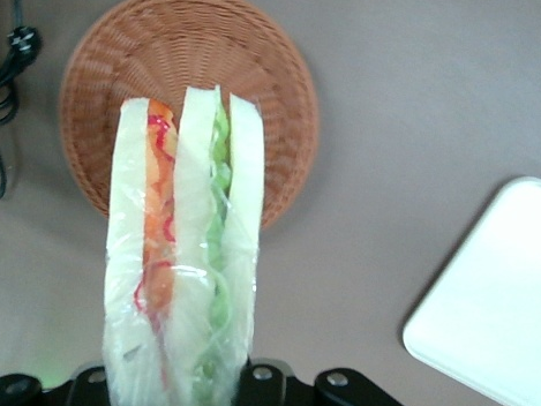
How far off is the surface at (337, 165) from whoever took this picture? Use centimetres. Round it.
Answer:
55 cm
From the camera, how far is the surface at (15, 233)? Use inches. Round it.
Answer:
24 in
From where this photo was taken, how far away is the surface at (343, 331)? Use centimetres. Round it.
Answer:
61 cm
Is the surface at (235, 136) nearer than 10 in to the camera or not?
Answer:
yes
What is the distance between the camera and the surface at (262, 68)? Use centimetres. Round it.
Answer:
51 cm
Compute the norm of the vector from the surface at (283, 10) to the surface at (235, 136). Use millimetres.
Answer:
401 mm
